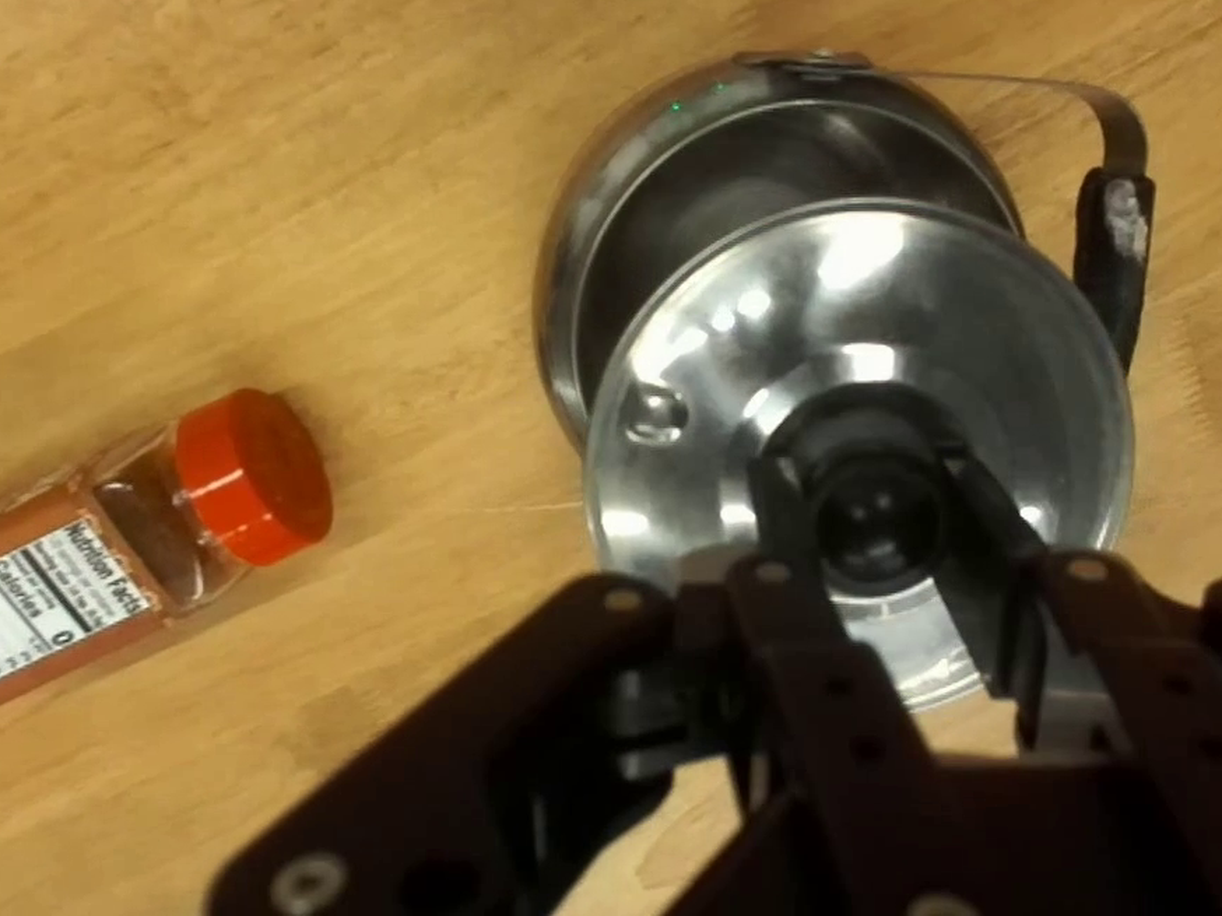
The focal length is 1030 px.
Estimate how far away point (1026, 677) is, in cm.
13.7
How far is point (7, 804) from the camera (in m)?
0.31
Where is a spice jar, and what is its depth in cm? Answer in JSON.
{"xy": [63, 568], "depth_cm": 24.0}
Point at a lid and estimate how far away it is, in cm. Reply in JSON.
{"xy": [243, 445], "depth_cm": 24.7}
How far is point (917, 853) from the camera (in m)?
0.07
